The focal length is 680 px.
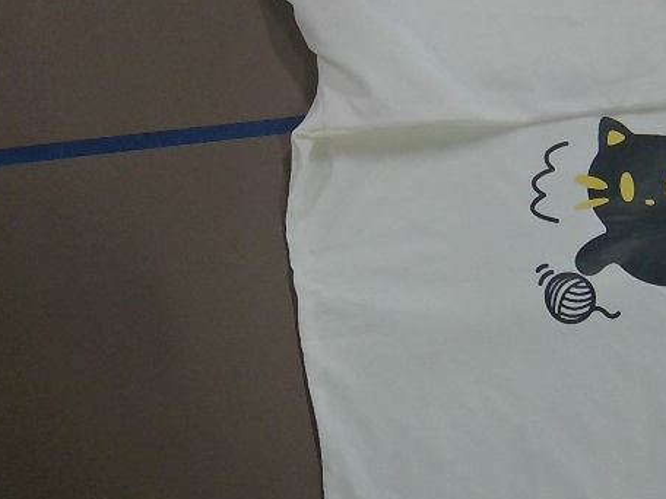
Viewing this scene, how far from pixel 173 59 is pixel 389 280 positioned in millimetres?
188

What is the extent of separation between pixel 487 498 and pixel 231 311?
0.18 metres

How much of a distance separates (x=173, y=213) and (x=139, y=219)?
19mm

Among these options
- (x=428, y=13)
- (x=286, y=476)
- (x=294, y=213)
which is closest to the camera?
(x=286, y=476)

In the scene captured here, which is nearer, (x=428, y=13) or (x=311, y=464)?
(x=311, y=464)

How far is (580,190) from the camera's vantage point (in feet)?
1.35

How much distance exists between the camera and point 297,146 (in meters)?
0.41

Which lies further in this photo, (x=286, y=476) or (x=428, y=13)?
(x=428, y=13)

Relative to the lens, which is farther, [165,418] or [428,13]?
[428,13]

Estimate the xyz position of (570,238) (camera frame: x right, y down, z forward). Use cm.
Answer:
(14.4, -0.7, 40.6)

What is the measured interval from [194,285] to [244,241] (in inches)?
1.48

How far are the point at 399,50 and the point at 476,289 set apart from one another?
15.7 cm

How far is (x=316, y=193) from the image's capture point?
1.329ft

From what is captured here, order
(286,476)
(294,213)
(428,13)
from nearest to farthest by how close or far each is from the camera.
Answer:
(286,476) < (294,213) < (428,13)

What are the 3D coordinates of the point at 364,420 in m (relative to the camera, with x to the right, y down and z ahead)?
(0.018, 0.097, 0.383)

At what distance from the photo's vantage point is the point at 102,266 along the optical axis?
39.5cm

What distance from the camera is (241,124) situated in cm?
41.4

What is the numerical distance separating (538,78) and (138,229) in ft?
0.86

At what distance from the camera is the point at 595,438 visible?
1.256 ft

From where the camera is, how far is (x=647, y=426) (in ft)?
1.26

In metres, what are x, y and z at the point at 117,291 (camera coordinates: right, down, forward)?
(-0.121, 0.024, 0.392)

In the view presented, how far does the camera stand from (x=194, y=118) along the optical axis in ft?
1.36

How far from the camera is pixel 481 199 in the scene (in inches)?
16.04
